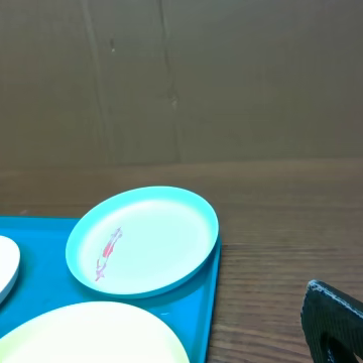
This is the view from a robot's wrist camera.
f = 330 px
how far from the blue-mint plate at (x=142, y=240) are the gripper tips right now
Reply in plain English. Distance from the claw tips to the blue-mint plate at (x=142, y=240) is estimated at 322 millimeters.
